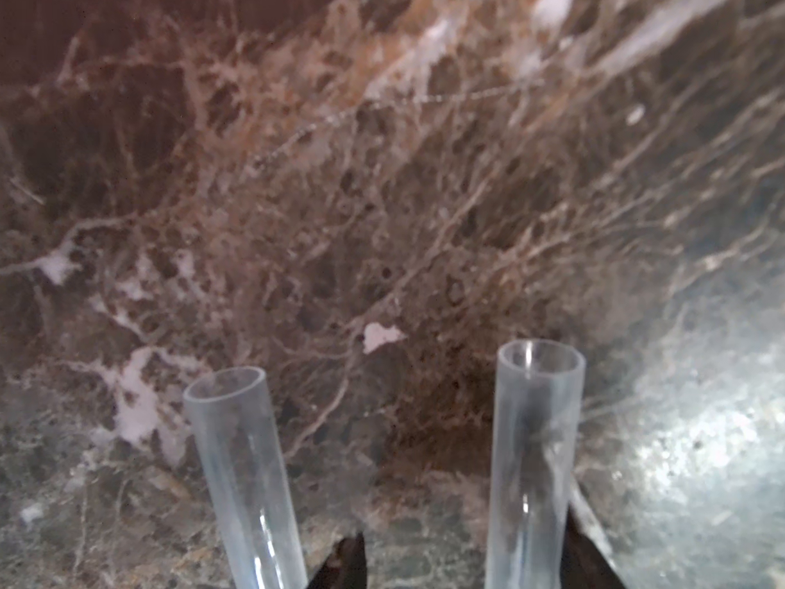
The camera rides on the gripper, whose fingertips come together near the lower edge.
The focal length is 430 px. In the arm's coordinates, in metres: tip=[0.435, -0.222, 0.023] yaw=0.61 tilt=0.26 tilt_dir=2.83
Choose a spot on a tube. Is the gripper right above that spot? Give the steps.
Tube: at (538, 392)
Where the gripper would land: (461, 538)
Gap right in the picture ~ 0.016 m
Gap up in the picture ~ 0.037 m
Picture right, in the arm's axes = (cos(yaw), sin(yaw)) = (cos(0.61), sin(0.61)) = (0.820, 0.573)
Picture up, in the arm's axes = (-sin(yaw), cos(yaw)) = (-0.573, 0.820)
Move = gap right * picture right + gap up * picture up = 0.016 * (0.820, 0.573) + 0.037 * (-0.573, 0.820) = (-0.008, 0.040) m
Goal = tip + move = (0.435, -0.222) + (-0.008, 0.040) = (0.427, -0.182) m
Length of the move = sqrt((-0.008)**2 + 0.040**2) = 0.041 m
Lined up (within 0.02 m)? 0.041 >= 0.02, so no
